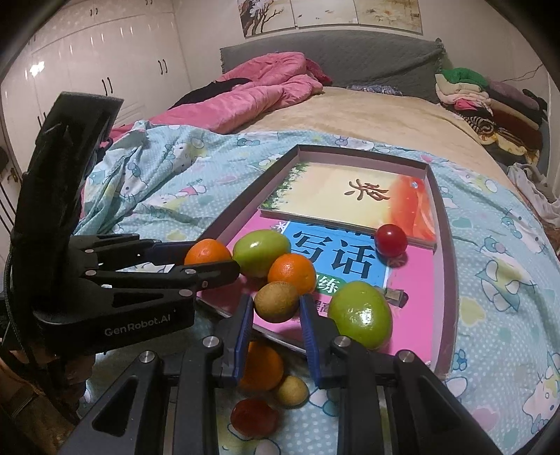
distance camera to point 272,79: 1100 mm.
farther target (point 392,367, point 238,191): Point 238,191.
range point 392,367 to point 411,158: 384 mm.
point 310,351 vs point 411,158 closest: Point 310,351.
